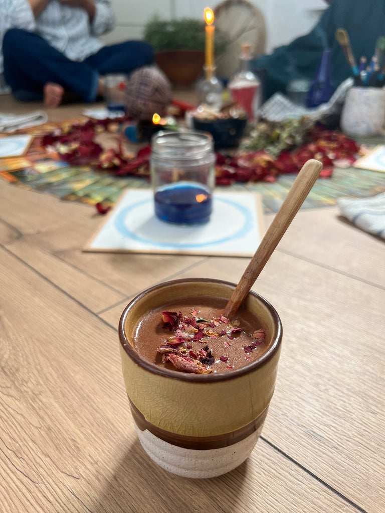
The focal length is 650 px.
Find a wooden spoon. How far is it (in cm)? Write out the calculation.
Pixel: (275, 232)
Edges: (227, 317), (317, 162)
Size in pixels = √((317 − 227)² + (317 − 162)²) = 179 px
Real size ≈ 9.1 cm
Distance = focal length × real size ÷ size in pixels = 650 × 9.1 ÷ 179 = 33.0 cm
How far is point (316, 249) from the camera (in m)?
0.468
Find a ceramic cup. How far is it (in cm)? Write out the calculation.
Pixel: (194, 400)
Edges: (187, 279), (207, 476)
Size in pixels = √((207 − 187)² + (476 − 279)²) = 198 px
Real size ≈ 9.7 cm
Distance = focal length × real size ÷ size in pixels = 650 × 9.7 ÷ 198 = 31.8 cm
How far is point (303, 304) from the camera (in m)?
0.415
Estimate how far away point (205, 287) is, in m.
0.346
